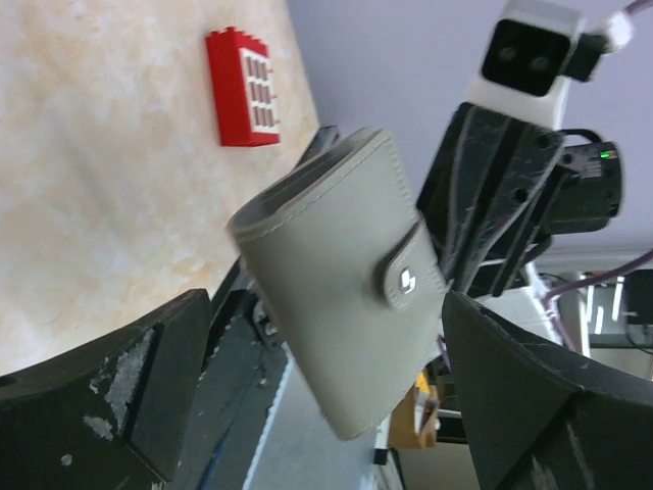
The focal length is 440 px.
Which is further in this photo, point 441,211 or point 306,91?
point 306,91

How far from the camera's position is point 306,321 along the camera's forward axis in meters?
0.147

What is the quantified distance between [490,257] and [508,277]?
0.021 meters

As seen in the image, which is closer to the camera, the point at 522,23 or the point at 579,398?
the point at 579,398

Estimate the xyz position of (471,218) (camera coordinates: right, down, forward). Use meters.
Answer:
(0.074, -0.013, 0.226)

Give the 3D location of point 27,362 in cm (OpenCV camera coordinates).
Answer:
(-15.3, 6.0, 22.1)

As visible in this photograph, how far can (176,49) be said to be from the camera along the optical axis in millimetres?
351

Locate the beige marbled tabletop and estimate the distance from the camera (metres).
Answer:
(36, 184), 0.232 metres

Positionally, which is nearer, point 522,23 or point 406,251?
point 406,251

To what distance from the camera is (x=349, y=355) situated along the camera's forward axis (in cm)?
16.1

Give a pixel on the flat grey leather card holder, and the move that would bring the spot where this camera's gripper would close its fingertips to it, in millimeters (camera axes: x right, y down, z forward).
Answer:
[332, 255], offset (3, -16, -5)

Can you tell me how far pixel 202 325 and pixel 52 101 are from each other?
0.629 ft

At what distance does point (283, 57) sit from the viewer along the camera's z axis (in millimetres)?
550

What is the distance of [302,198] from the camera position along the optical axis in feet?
0.442

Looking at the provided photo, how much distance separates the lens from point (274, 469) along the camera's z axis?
0.451 meters

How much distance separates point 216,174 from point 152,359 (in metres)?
0.317

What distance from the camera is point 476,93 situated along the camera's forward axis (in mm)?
266

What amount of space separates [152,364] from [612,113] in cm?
69.4

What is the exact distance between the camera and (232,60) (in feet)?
1.262
